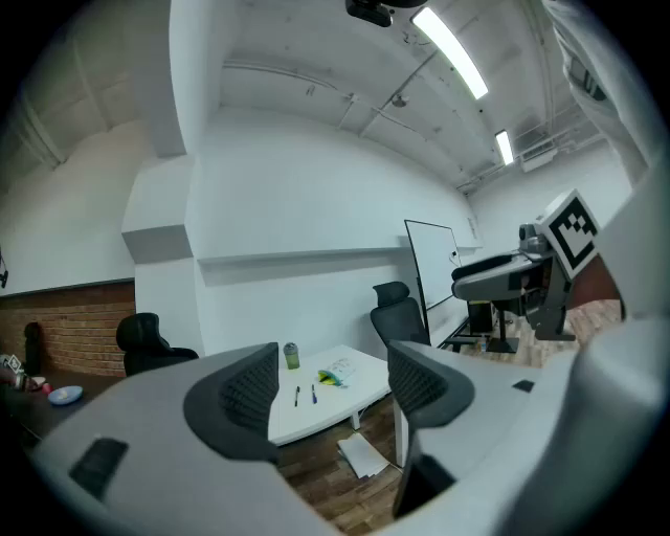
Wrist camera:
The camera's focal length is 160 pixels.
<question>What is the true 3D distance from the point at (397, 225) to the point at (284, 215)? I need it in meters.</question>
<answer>Measured in 3D, the distance from the point at (397, 225) to the point at (284, 215) is 1.183 m.</answer>
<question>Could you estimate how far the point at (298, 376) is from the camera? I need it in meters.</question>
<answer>The point at (298, 376) lies at roughly 0.719 m from the camera.</answer>
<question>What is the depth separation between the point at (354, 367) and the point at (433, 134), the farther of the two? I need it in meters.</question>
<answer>The front-to-back separation from the point at (354, 367) back to the point at (433, 134) is 1.091 m.</answer>
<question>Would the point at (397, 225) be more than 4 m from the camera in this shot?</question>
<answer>No.</answer>
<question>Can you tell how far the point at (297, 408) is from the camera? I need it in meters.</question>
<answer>The point at (297, 408) appears at a camera distance of 0.461 m.</answer>
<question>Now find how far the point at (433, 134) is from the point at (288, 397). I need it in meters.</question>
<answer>The Euclidean distance from the point at (288, 397) to the point at (433, 134) measures 3.411 m.</answer>
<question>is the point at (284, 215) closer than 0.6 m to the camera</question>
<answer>No.</answer>
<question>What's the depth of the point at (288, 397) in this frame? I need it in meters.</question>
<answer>The point at (288, 397) lies at roughly 0.539 m from the camera.</answer>
